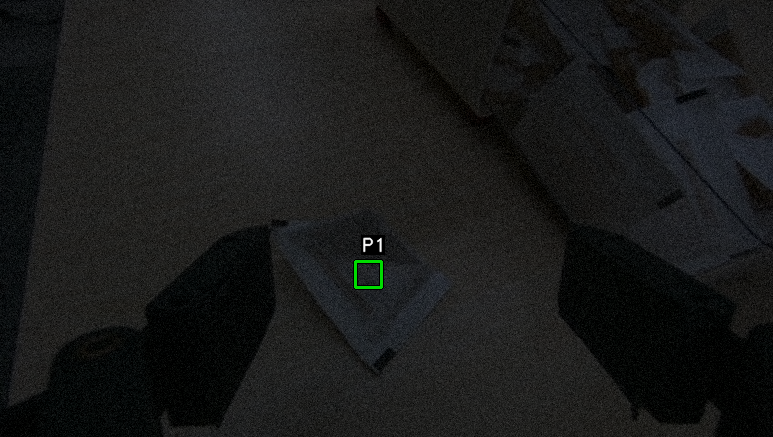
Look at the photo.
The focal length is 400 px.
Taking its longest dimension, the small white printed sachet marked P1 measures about 6.0 cm.
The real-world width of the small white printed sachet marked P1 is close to 3.9 cm.
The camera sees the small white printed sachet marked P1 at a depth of 15.6 cm.
